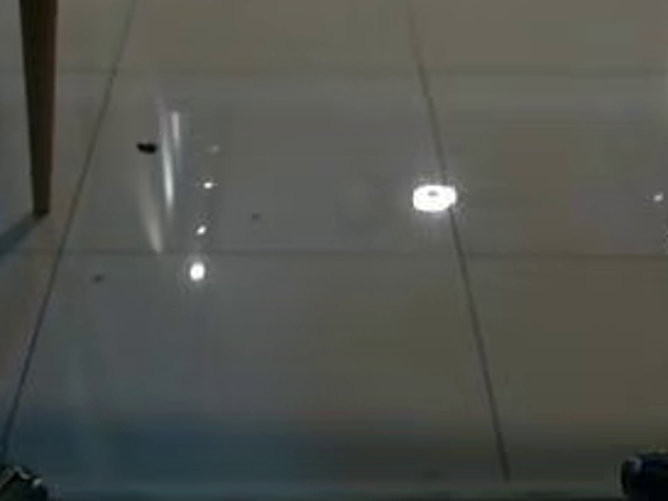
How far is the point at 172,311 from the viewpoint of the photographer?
4.144 ft

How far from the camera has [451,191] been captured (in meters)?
1.488

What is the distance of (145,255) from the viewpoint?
4.440 ft

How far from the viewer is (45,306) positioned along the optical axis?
1262 millimetres

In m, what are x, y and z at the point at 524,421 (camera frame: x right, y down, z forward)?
(0.211, 0.191, 1.121)

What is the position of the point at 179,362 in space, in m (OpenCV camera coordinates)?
(-0.184, 0.135, 1.186)

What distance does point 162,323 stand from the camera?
1.241 metres

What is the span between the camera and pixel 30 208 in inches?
56.53

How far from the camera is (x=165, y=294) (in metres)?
1.286

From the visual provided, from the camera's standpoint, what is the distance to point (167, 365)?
118.2cm

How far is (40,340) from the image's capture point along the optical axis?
121.0cm

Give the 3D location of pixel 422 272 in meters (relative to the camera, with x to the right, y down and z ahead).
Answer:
(0.114, 0.031, 1.335)
